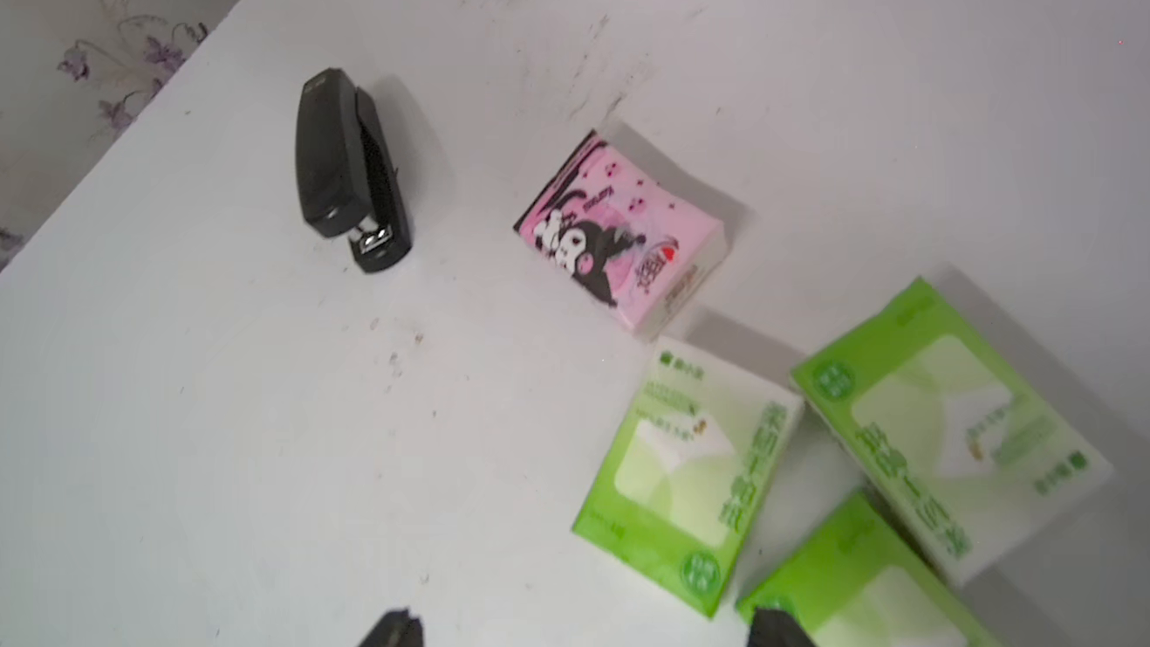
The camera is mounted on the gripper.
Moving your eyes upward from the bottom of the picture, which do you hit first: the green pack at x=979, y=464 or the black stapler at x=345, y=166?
The green pack

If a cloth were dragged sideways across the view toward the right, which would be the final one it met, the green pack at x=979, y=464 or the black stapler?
The green pack

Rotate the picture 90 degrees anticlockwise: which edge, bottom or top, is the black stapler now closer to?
Bottom

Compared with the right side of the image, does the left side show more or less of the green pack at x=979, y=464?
Less

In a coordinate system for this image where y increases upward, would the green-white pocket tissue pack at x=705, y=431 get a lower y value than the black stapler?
Yes

